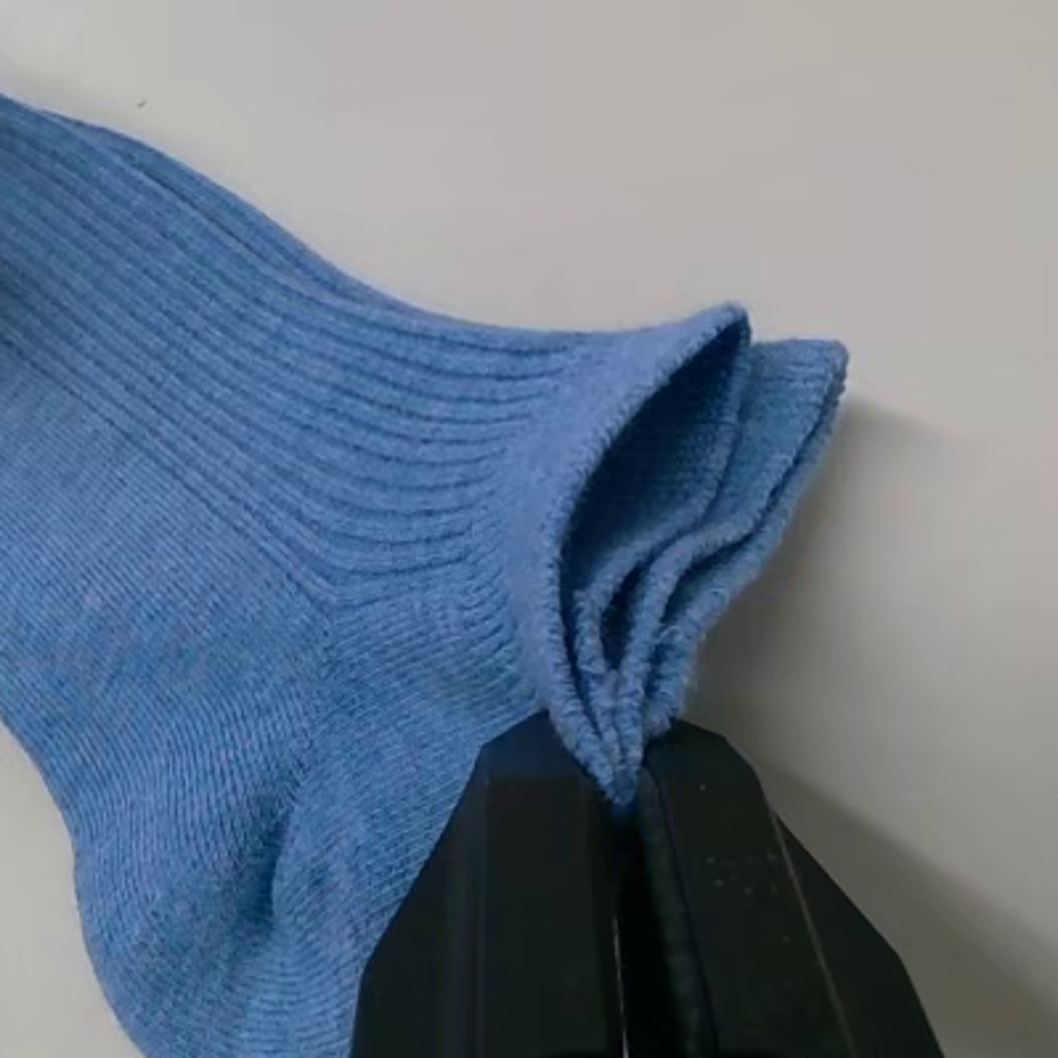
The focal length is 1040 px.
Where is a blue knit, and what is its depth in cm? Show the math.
Location: (255, 531)
Opposite edges: (88, 949), (296, 245)
Apparent span = √((296 − 88)² + (949 − 245)²) = 734 px
True span ≈ 9.6 cm
Distance = focal length × true span / apparent span = 1040 × 9.6 / 734 = 13.6 cm
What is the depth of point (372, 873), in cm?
10.4
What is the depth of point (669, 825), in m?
0.072
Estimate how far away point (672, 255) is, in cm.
12.7
